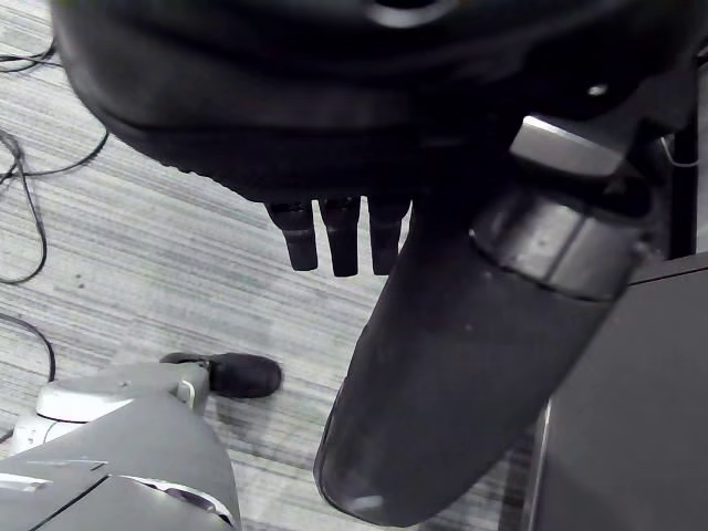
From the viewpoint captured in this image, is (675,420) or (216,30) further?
(675,420)

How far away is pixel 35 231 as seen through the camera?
52.3 cm

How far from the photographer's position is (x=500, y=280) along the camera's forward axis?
58 mm

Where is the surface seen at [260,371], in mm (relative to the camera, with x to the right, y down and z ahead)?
(-174, 148, 544)

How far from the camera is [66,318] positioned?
514mm

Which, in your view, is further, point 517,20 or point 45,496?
point 45,496

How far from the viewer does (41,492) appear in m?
0.136

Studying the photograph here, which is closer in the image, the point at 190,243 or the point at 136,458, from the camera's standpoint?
the point at 136,458

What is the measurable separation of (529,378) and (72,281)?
672 millimetres

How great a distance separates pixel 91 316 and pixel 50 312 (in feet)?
0.189

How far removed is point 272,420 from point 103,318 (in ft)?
1.011

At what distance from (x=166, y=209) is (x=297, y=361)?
1.109 ft

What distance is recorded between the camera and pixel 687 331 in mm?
257

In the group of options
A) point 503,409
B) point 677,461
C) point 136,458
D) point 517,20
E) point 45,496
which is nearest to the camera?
point 517,20

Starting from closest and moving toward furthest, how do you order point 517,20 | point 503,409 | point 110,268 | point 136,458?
point 517,20, point 503,409, point 136,458, point 110,268

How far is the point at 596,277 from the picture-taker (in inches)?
2.16

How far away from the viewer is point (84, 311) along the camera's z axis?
52.0 cm

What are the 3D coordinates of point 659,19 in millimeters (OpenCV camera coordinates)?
(34, -30, 38)

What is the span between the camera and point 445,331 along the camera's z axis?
6.6 cm

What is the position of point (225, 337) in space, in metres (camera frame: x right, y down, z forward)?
(-0.234, 0.095, 0.551)

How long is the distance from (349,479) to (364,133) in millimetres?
93

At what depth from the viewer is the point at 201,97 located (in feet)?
0.169

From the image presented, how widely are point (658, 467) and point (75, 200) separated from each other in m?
0.795
